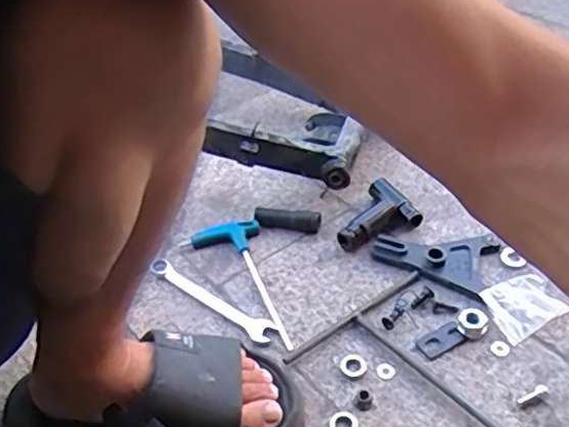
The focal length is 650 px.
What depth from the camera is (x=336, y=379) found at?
1.970ft

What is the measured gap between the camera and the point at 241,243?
0.736 metres

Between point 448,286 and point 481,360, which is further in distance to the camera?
point 448,286

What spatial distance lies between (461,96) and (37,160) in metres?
0.199

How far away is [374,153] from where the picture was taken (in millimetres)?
868

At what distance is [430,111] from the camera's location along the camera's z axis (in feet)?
0.812

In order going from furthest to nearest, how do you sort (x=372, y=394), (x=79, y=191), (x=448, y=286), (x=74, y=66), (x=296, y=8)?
(x=448, y=286)
(x=372, y=394)
(x=79, y=191)
(x=74, y=66)
(x=296, y=8)

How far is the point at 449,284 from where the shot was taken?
673 millimetres

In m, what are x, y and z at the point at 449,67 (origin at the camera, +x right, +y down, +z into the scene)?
(0.061, -0.054, 0.240)

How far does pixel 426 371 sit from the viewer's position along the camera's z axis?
0.597 meters

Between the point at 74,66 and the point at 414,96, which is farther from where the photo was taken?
the point at 74,66

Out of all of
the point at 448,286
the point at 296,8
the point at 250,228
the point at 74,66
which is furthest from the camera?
the point at 250,228

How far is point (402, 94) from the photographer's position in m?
0.248

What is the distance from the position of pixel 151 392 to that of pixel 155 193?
0.214 meters

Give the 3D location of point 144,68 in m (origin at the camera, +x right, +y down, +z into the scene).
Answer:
(-0.065, -0.068, 0.303)

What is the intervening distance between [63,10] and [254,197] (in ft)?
1.756

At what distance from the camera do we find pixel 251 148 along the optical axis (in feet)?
2.491

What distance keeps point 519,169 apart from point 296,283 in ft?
1.510

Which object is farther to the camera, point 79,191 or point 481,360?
point 481,360

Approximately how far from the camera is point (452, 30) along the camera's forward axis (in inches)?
9.21

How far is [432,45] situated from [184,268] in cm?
52.6

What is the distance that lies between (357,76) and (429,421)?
0.404m

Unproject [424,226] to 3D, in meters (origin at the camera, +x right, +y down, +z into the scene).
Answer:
(0.164, 0.015, 0.756)
